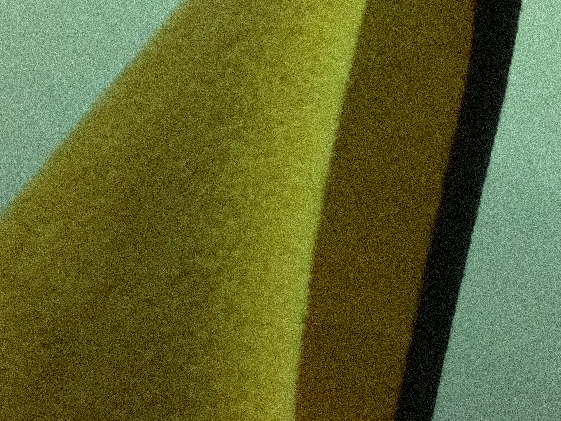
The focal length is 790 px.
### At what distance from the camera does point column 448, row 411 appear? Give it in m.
0.806

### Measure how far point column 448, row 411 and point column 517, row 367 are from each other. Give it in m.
0.083

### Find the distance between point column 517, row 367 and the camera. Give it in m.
0.785

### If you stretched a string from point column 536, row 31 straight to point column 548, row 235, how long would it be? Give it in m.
0.215

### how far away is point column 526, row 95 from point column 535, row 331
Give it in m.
0.242

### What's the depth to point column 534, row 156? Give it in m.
0.808

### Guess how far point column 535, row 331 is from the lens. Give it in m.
0.783

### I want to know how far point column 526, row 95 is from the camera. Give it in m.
0.820

